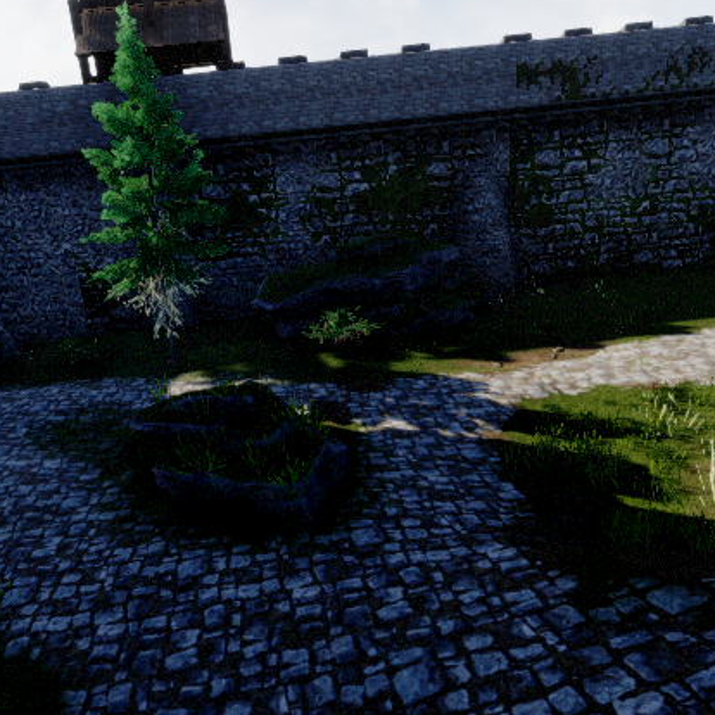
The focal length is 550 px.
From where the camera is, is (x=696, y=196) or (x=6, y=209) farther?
(x=696, y=196)

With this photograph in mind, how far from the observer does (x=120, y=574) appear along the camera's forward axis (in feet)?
27.7

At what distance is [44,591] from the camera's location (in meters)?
8.16

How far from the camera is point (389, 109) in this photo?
23.7 meters

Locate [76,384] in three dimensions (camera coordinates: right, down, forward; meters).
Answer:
(-9.30, 0.86, 17.12)

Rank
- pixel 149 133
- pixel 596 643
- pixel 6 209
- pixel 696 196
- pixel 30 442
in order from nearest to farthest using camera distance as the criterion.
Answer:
pixel 596 643 → pixel 30 442 → pixel 149 133 → pixel 6 209 → pixel 696 196

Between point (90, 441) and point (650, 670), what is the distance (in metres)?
12.5

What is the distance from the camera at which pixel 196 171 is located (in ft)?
53.8

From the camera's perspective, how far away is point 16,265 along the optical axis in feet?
75.6

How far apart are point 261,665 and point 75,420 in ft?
35.4

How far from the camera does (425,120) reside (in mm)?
24140

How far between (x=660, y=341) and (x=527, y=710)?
15.2 metres

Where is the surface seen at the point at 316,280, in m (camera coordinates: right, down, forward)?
(-1.64, -2.90, 20.55)

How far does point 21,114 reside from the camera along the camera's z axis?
20.8m

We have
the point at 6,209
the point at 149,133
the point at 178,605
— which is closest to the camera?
the point at 178,605

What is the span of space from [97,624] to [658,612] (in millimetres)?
6973

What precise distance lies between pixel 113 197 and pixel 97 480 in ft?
26.8

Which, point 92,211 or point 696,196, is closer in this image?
point 92,211

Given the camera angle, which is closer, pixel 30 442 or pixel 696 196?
pixel 30 442

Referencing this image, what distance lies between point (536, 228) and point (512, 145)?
3.98 meters

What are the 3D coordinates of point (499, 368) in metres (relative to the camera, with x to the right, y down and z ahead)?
(4.02, 0.29, 16.95)

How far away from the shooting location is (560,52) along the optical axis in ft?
79.8

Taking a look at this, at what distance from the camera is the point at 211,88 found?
22.0 metres
